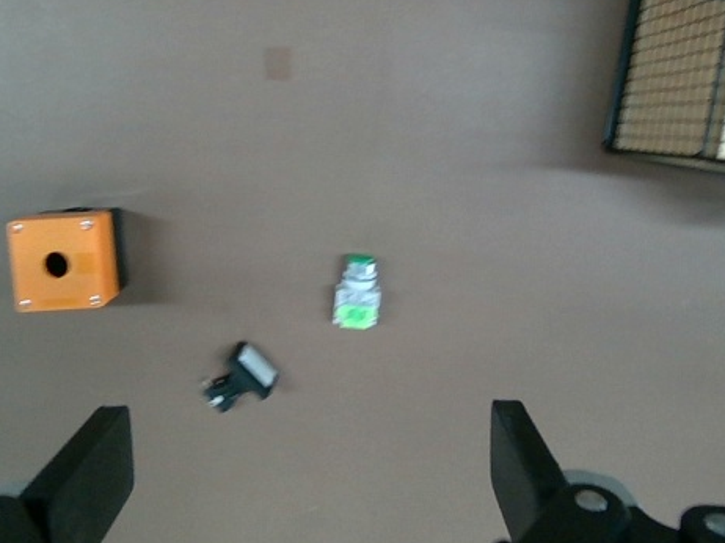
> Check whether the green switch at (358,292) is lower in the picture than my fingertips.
No
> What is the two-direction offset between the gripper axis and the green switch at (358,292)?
Right by 14mm, down by 67mm
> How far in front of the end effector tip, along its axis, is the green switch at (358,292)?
Approximately 380mm
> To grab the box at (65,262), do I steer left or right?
Left
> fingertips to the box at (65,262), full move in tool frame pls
Left by 230mm, down by 31mm, forward by 337mm
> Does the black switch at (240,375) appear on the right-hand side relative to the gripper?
No
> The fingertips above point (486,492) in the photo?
Yes
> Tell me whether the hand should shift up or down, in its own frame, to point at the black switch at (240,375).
Down
